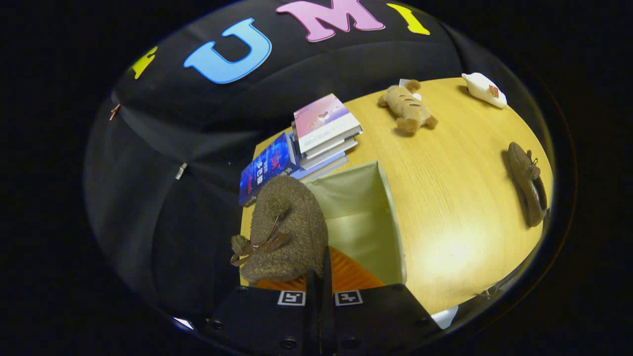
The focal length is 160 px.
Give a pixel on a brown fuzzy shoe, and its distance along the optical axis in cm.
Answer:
(287, 227), 12.2 cm

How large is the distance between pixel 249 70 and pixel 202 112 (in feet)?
1.059

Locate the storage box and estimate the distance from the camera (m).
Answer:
[366, 217], 0.320 m

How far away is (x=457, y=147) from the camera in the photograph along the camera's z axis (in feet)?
0.931

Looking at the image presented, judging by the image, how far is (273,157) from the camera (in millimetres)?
502

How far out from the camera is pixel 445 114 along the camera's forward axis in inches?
13.30

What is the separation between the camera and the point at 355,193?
0.266 m

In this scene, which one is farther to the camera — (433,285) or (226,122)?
(226,122)

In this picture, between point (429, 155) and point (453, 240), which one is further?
point (429, 155)

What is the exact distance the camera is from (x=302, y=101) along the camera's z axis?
593 millimetres

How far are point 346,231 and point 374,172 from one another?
170 mm

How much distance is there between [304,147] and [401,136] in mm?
264

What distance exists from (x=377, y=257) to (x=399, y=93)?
0.509 metres

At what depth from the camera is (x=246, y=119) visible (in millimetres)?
634

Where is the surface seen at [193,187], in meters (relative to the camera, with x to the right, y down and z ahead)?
(-0.715, 0.018, 0.709)

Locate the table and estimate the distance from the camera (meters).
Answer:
(455, 198), 0.245 meters

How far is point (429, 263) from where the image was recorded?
21.2 cm

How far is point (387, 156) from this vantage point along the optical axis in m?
0.377

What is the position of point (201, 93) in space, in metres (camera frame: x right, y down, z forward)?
(-0.509, -0.444, 0.432)

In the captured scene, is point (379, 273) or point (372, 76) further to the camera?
point (372, 76)
